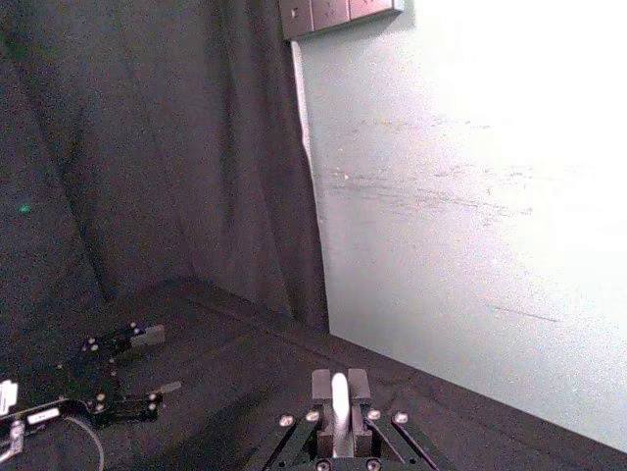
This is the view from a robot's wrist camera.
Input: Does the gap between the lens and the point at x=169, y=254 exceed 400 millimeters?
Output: yes
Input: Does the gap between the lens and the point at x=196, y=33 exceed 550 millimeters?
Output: yes
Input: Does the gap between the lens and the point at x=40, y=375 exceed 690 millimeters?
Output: no
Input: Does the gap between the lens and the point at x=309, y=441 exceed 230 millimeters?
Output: no
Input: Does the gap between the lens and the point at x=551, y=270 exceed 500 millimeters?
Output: yes
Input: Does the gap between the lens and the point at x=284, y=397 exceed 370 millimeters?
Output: yes
